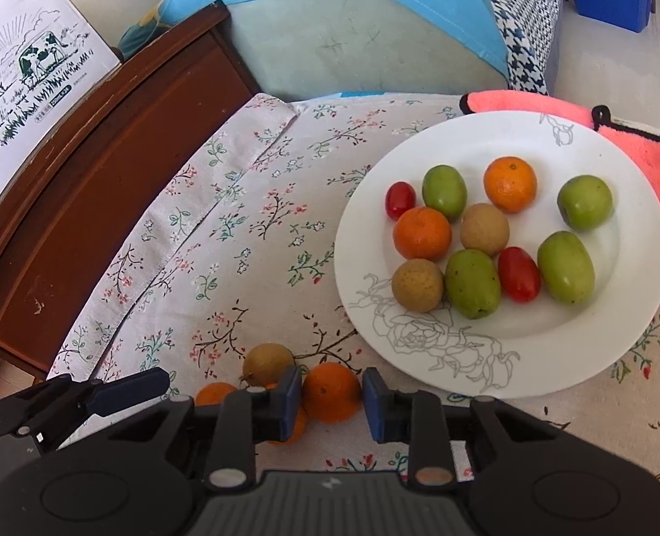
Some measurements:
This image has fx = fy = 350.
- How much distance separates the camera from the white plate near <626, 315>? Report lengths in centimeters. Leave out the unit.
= 12.0
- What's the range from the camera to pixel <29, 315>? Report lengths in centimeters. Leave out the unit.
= 26.3
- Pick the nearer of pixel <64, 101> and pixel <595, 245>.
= pixel <595, 245>
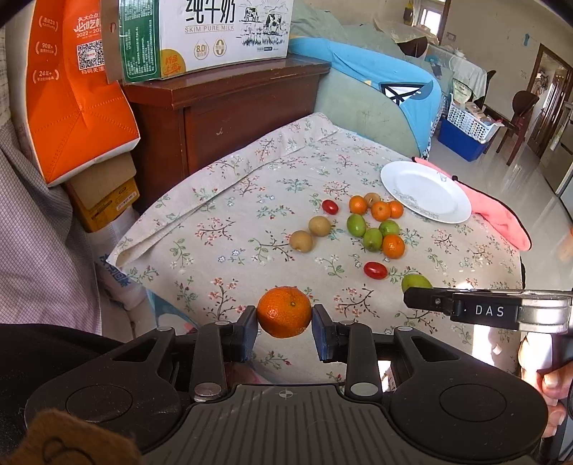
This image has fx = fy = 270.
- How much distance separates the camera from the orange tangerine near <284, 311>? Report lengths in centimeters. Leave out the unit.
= 14.1
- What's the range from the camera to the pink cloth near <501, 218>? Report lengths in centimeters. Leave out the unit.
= 45.9
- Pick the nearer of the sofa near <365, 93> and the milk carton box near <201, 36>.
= milk carton box
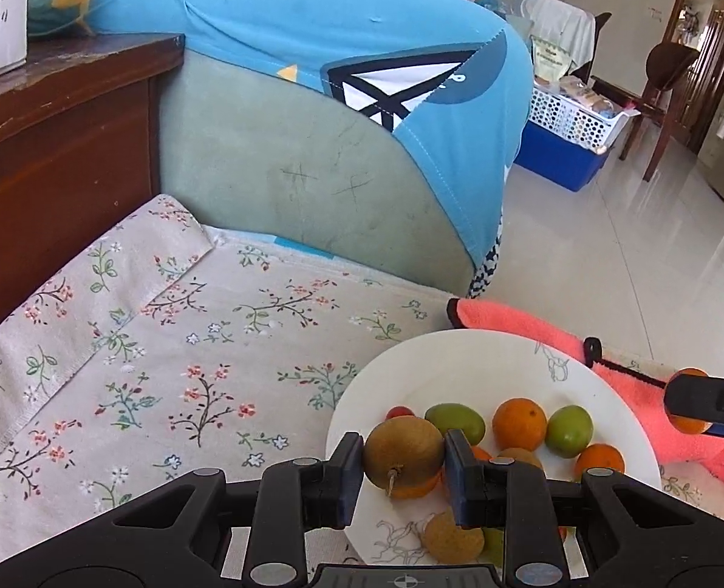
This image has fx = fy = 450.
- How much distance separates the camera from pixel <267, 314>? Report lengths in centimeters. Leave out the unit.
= 33.7
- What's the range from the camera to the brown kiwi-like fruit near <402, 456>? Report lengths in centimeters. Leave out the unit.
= 13.6
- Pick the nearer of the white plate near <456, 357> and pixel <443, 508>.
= pixel <443, 508>
